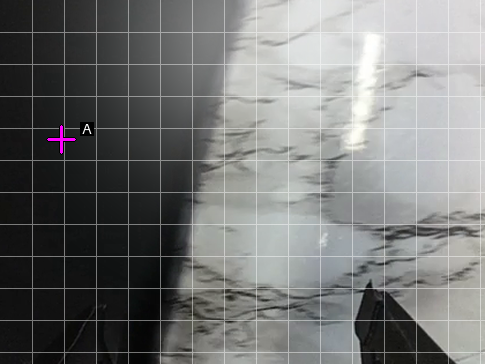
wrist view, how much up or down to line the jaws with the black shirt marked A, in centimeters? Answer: 2.1 up
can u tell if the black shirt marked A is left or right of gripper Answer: left
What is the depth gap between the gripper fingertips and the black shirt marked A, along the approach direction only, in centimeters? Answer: 6.3
